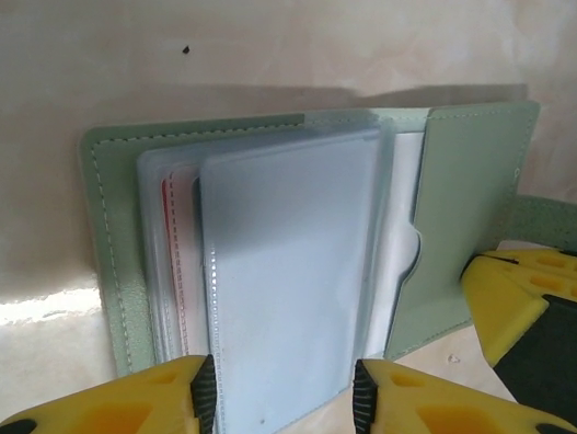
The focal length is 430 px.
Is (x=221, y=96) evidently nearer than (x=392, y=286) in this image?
Yes

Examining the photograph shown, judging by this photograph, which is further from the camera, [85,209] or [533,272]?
[533,272]

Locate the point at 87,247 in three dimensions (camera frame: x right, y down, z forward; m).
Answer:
(-0.049, 0.007, 0.104)

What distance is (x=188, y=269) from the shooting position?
10.8 cm

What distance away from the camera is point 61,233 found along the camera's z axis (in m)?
0.100

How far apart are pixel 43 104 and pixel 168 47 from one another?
29 mm

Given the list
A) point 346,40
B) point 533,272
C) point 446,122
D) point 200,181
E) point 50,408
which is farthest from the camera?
point 533,272

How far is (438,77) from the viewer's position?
0.142m

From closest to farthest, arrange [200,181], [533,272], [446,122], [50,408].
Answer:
[50,408]
[200,181]
[446,122]
[533,272]

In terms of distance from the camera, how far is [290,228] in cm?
11.7

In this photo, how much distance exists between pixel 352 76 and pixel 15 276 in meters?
0.102

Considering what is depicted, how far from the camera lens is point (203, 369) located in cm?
8.2

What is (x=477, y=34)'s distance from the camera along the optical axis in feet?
0.470

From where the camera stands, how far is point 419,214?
0.151 m

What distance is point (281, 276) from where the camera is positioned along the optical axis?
0.400ft

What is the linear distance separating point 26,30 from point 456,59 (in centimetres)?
12.3

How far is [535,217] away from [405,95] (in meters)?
0.088

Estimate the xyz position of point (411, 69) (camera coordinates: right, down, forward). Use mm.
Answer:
(38, -46, 134)

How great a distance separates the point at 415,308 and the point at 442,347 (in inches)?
1.89

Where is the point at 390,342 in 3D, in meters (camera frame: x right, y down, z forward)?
(0.041, 0.050, 0.173)

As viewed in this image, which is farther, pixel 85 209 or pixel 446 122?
pixel 446 122

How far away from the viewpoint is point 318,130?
4.64 inches

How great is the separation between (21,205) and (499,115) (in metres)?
0.151
